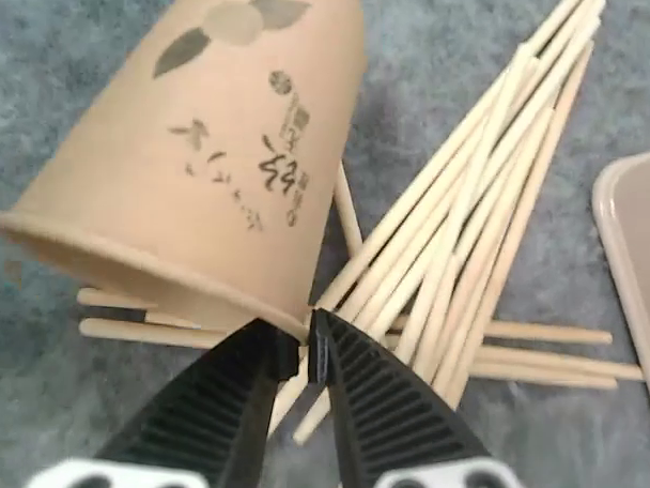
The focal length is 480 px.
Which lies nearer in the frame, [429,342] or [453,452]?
[453,452]

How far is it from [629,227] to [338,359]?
137 mm

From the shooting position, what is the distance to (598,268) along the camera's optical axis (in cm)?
19.5

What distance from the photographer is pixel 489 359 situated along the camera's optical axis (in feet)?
0.587

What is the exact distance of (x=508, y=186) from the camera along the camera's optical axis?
0.186m

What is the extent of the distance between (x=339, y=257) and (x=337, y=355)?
6.7 centimetres

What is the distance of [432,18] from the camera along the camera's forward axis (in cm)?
19.4

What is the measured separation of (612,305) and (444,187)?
0.088m

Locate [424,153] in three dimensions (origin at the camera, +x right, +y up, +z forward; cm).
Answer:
(3.9, 3.5, 18.7)

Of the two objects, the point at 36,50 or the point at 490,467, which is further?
the point at 36,50

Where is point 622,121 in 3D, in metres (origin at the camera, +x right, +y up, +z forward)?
(0.129, 0.053, 0.206)

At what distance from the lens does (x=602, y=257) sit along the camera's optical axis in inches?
7.70

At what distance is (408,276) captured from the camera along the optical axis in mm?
168

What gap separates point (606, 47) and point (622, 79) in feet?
0.052

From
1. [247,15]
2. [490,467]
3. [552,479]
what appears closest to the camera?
[490,467]

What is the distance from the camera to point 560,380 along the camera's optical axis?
0.183 meters

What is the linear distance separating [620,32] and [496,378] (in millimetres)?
163

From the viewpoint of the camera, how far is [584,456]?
0.185 metres

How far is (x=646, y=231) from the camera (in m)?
0.178

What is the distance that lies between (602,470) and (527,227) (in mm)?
99

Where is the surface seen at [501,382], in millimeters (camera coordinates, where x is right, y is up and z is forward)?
(67, -53, 182)

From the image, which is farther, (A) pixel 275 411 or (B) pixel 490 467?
(A) pixel 275 411

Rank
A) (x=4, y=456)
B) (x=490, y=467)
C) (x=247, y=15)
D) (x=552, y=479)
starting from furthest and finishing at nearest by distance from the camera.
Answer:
1. (x=552, y=479)
2. (x=4, y=456)
3. (x=247, y=15)
4. (x=490, y=467)
